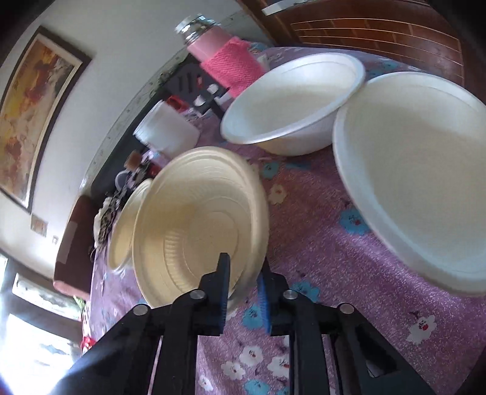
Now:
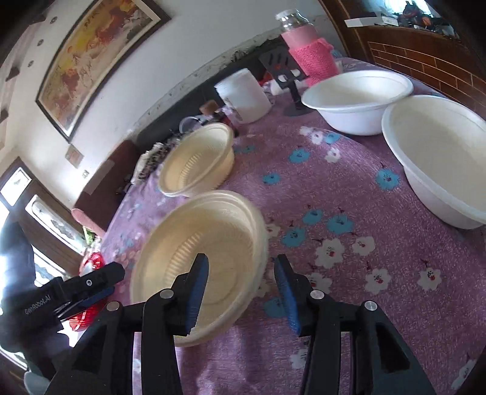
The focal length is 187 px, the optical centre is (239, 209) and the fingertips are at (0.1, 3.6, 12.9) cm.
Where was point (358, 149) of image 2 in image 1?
[307, 182]
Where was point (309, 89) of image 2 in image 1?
[231, 107]
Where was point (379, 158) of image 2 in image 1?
[338, 190]
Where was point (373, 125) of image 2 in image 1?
[321, 140]
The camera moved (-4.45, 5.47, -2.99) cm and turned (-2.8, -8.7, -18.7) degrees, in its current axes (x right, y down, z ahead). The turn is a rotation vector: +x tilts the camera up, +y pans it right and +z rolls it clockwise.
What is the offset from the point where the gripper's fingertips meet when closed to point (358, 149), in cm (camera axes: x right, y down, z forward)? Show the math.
Same point in image 1: (307, 182)
Lens distortion: too large to triangulate
Depth by eye ≈ 15.4 cm
Right of the camera ≈ 12.0 cm
Down from the camera ≈ -6.1 cm
From the fingertips = (right, down, depth) - fingertips = (12.0, -6.1, 15.4) - (0.1, 3.6, 12.9) = (11.9, -9.7, 2.5) cm
Between the fingers? no
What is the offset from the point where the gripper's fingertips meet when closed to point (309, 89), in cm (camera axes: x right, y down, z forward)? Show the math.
Same point in image 1: (231, 107)
Lens distortion: too large to triangulate
Depth by eye ≈ 21.5 cm
Right of the camera ≈ 10.1 cm
Down from the camera ≈ -17.3 cm
From the fingertips = (right, down, depth) - fingertips = (10.1, -17.3, 21.5) - (0.1, 3.6, 12.9) = (10.0, -20.9, 8.6) cm
Between the fingers? no
